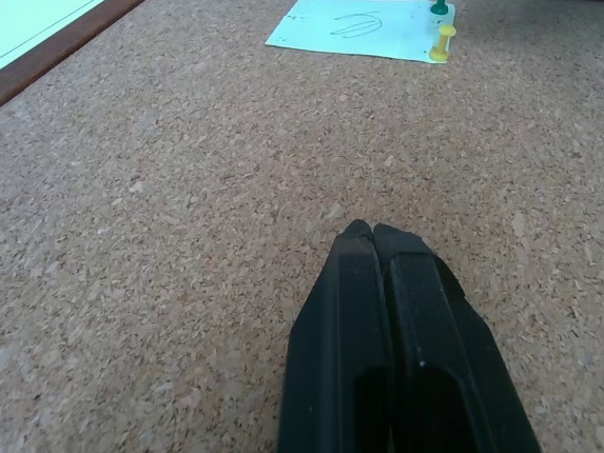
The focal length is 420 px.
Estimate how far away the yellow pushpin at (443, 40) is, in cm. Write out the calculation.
Actual span ~ 1.5 cm
Edge pixels: (436, 60), (450, 25)
Apparent span = sqrt((450 - 436)**2 + (60 - 25)**2) = 38 px
Depth = focal length * actual span / apparent span = 420 * 1.5 / 38 = 16.6 cm
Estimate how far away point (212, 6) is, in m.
0.205
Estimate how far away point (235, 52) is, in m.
0.176
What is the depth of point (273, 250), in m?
0.109
